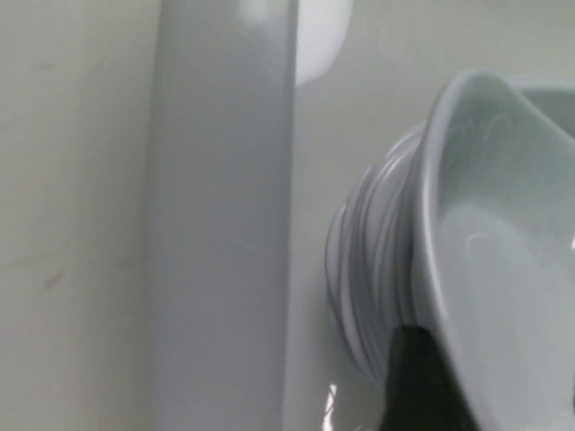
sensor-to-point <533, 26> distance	11.5 in
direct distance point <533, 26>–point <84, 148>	9.4 in
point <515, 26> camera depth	11.5 in
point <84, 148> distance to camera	9.8 in
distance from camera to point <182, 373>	9.3 in
